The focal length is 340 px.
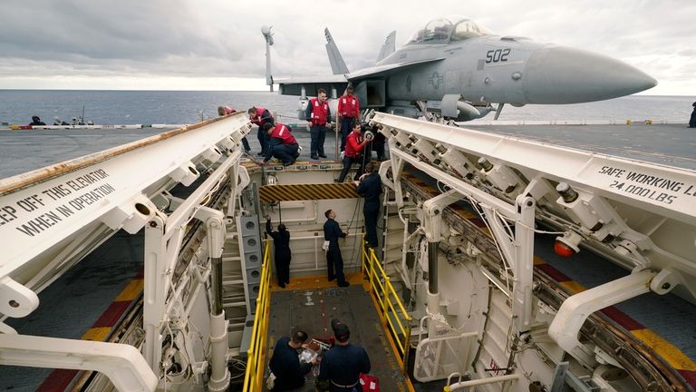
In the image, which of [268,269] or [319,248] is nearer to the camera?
[268,269]

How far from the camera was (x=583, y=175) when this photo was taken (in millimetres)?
2895

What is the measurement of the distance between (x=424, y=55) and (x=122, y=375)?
10.6 meters

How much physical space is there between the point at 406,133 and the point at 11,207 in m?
6.26

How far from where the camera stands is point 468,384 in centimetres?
415

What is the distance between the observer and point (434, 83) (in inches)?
395

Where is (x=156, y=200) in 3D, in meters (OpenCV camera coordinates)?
(-2.63, 0.06, 4.67)

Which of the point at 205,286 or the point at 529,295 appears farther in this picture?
the point at 205,286

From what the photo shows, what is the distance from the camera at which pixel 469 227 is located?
5.35 metres

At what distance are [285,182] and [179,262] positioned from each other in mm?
6398

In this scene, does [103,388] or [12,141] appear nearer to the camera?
[103,388]

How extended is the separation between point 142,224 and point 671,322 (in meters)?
4.66

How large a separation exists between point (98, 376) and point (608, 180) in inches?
165

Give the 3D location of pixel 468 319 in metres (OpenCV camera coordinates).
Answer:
(2.16, 2.21, 6.07)

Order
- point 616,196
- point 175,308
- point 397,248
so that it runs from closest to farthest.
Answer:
point 616,196 → point 175,308 → point 397,248

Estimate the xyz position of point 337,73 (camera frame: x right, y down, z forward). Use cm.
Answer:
(-85, -997, 2764)

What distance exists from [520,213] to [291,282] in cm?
777

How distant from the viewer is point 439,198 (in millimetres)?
5188

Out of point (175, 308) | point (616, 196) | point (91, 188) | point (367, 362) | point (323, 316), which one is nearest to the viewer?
point (91, 188)

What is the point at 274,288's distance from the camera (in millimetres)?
9734

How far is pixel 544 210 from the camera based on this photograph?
3996 mm

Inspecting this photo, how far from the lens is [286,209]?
33.9 feet

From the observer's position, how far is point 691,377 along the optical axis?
2.58 meters
